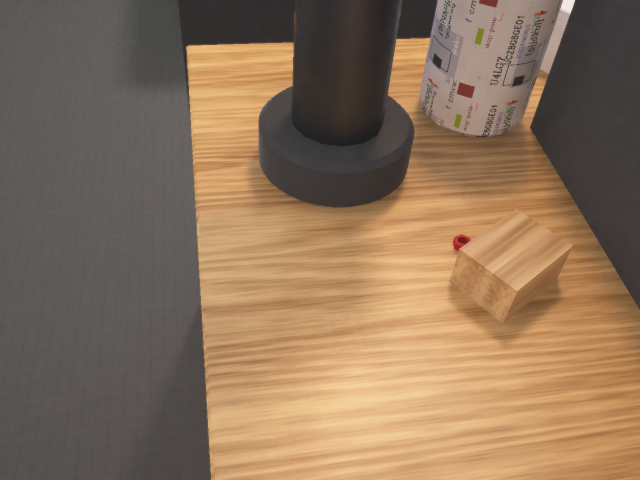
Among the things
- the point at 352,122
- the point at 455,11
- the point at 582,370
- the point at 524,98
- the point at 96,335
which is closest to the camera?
the point at 582,370

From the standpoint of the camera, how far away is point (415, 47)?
551 mm

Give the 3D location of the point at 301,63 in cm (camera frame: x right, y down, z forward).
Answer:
(-1.1, -10.1, 36.4)

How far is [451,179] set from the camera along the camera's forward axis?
16.84 inches

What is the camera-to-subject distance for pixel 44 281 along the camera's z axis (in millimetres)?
1169

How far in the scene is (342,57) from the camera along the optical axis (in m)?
0.35

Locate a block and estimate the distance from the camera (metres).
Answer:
[509,264], 0.338 metres

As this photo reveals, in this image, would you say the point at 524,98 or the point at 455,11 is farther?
the point at 524,98

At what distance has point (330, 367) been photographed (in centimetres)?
31.8

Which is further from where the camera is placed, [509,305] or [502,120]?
[502,120]

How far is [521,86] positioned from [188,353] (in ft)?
2.61

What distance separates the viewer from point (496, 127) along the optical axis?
1.483 ft

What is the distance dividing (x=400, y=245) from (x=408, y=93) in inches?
6.62

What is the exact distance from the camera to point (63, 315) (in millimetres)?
1118

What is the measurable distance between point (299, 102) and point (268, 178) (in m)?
0.06

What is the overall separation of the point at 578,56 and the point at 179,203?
1.04 metres

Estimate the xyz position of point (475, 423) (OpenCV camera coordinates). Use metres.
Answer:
(0.073, 0.087, 0.301)

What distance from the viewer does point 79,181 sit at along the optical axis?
1.37 meters
